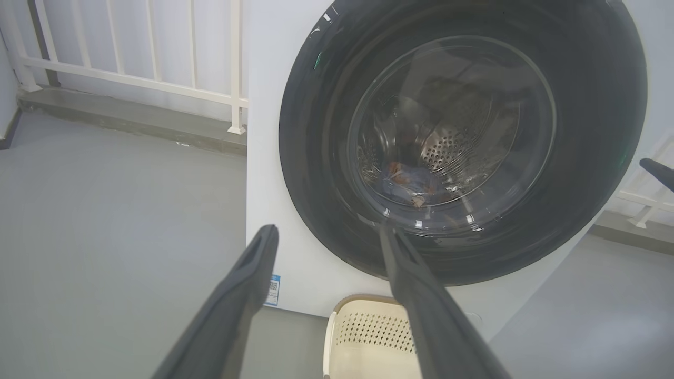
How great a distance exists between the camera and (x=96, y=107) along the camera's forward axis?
115.1cm

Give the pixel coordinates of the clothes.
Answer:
(410,182)

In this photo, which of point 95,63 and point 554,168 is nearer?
point 554,168

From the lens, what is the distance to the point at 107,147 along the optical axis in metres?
1.031

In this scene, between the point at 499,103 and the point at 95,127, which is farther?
the point at 95,127

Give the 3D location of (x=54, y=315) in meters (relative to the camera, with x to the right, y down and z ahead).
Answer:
(-0.570, 0.266, 0.481)

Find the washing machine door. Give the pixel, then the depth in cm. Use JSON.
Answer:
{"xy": [595, 131], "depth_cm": 31.1}

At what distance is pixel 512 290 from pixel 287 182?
47.4 cm

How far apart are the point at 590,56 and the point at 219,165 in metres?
1.122

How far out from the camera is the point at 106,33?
1.014 meters

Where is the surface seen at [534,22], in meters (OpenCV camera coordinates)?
(0.217, -0.177, 0.269)

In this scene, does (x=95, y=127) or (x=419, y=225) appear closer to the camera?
(x=419, y=225)

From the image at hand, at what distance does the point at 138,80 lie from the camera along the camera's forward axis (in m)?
1.094

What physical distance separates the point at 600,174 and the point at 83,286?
3.207 feet

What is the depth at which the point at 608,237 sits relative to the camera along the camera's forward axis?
3.835ft

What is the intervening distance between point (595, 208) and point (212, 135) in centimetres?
121.9

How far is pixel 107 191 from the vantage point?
0.829 meters

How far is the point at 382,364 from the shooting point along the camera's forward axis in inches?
20.74

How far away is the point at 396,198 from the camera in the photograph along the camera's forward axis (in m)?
0.503
